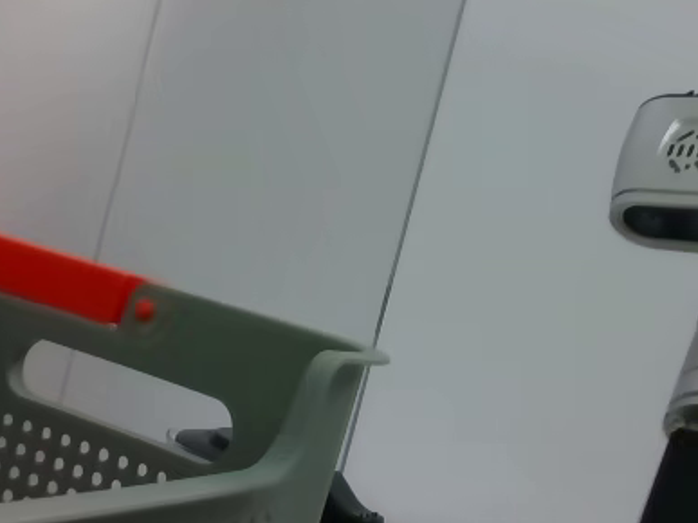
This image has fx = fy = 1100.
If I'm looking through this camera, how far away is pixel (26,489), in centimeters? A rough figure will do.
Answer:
46 centimeters
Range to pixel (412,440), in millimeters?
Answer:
941 millimeters
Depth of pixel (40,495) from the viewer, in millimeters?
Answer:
458 millimeters
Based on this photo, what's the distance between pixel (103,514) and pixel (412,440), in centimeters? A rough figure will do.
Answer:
72 centimeters
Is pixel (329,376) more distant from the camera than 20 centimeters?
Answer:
yes
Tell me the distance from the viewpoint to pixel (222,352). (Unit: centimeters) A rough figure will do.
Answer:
43 centimeters
